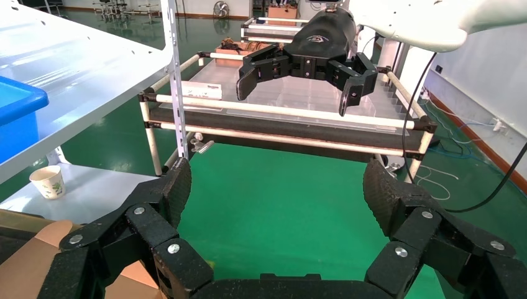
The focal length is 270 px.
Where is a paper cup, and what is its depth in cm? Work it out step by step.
Pixel: (46, 179)
Edge pixels: (42, 167), (53, 198)
Apparent span = √((53 - 42)² + (198 - 167)²) = 33 px
Physical span ≈ 9.6 cm
Distance from the camera = focal length × physical span / apparent span = 270 × 9.6 / 33 = 78.5 cm
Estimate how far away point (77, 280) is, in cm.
7.4
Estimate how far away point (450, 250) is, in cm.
9.6
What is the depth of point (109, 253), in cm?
9.4
